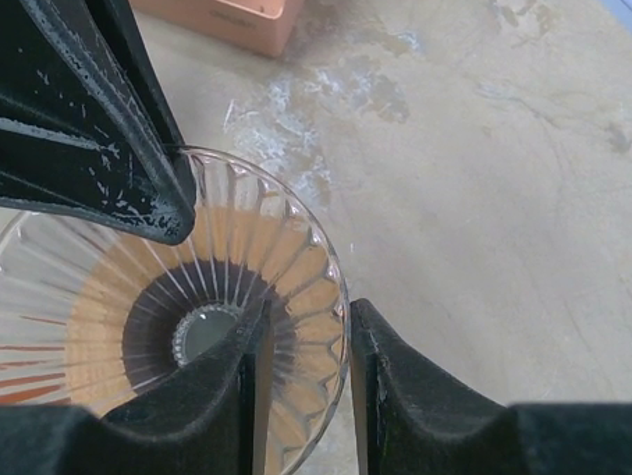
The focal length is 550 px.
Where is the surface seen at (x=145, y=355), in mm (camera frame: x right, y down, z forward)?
(-60, 41, 190)

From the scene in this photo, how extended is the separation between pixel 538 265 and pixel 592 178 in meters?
0.076

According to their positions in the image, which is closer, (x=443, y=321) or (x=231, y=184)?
(x=231, y=184)

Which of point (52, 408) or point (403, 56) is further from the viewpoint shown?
point (403, 56)

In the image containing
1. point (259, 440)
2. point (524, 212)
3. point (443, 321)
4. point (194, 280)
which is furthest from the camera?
point (524, 212)

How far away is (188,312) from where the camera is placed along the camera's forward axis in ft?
0.644

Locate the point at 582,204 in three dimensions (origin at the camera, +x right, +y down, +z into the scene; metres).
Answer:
(0.180, -0.023, 0.368)

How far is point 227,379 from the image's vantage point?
0.089m

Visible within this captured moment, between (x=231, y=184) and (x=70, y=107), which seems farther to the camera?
(x=231, y=184)

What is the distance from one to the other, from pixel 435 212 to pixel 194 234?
20.4cm

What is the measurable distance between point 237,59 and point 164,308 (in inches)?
9.45

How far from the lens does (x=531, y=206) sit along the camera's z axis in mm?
366

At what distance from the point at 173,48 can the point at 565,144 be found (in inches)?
11.08

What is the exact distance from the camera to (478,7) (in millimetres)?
405

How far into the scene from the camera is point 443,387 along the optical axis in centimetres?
8.5

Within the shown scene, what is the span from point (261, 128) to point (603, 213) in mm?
238

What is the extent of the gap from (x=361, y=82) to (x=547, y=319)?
0.201 metres

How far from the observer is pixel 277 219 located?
0.201 m

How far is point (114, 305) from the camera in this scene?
0.191 m

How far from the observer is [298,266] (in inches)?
7.74

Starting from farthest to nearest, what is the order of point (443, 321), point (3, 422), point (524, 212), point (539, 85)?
point (539, 85)
point (524, 212)
point (443, 321)
point (3, 422)

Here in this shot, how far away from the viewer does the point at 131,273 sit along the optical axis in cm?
19.4

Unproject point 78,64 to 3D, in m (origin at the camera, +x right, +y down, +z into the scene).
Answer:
(-0.047, -0.034, 0.107)
